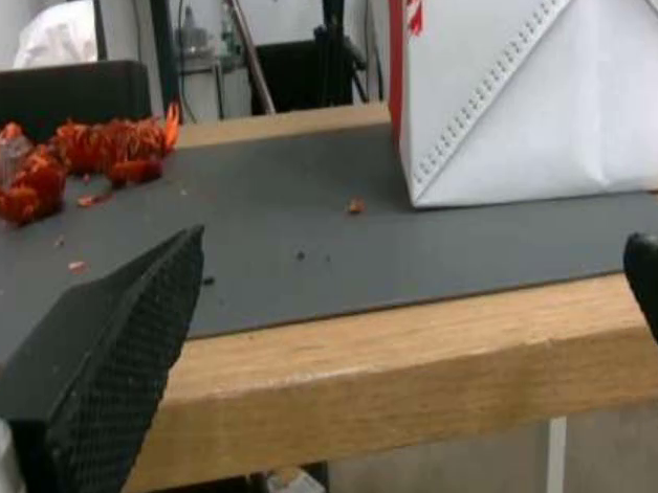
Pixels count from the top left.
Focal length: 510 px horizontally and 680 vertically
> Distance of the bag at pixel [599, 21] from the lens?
Approximately 9.4 inches.
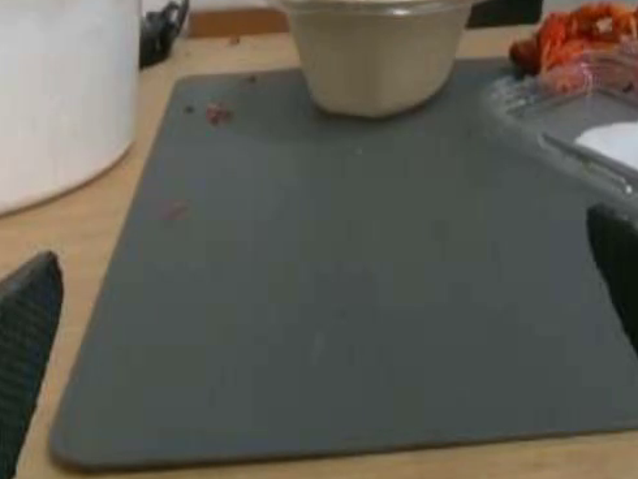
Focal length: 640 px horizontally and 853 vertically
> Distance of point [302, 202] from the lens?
Approximately 11.9 inches.
